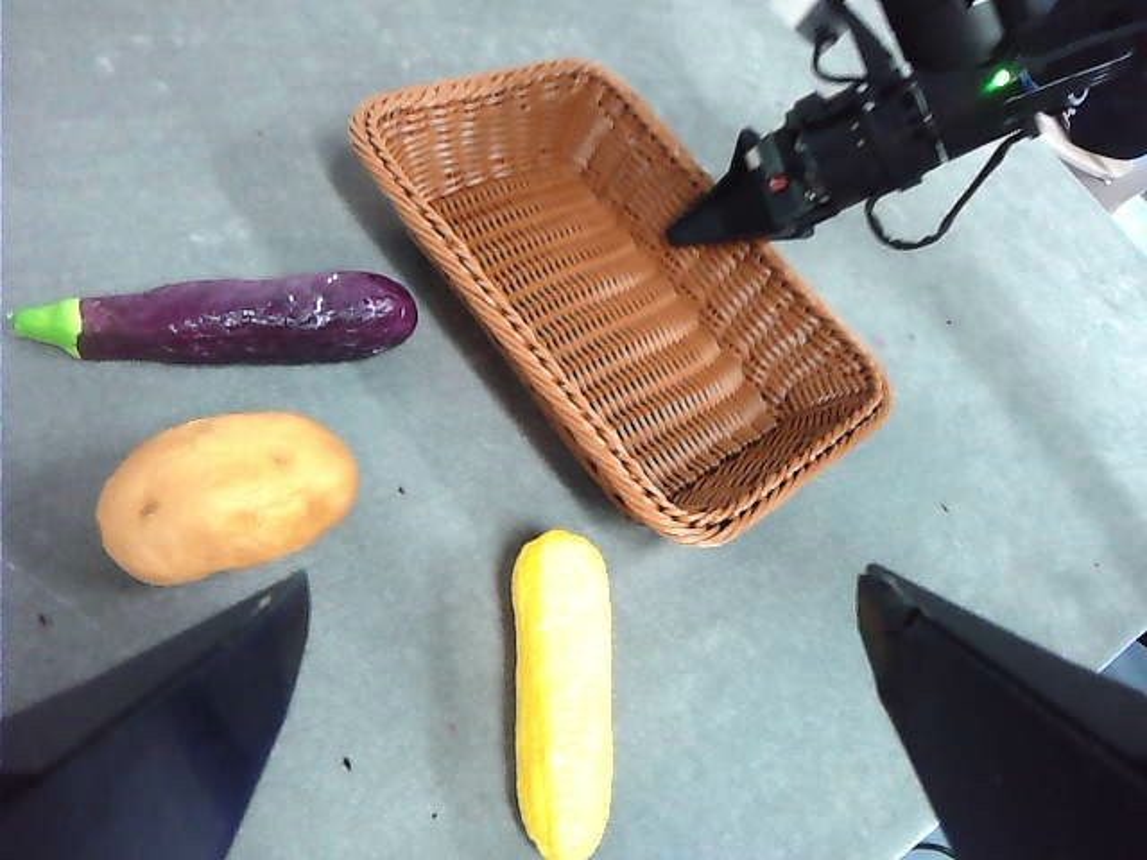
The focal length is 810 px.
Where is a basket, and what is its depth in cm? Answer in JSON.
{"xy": [540, 126], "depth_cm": 52.2}
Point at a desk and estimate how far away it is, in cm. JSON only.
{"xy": [181, 146], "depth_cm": 44.7}
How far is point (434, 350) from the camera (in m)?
0.440
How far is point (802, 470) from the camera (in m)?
0.406
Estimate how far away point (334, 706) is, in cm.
32.7
